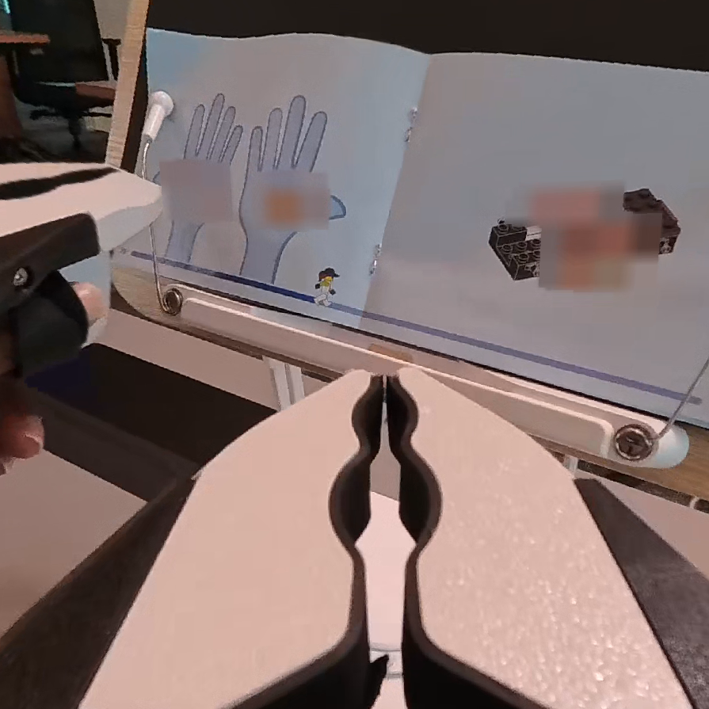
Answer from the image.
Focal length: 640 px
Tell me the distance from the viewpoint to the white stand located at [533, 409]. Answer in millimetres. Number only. 202
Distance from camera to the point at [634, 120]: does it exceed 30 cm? Nope.
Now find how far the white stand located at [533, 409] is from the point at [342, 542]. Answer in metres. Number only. 0.133
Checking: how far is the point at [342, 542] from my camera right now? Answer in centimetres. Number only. 8.3
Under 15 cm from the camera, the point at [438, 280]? Nope.
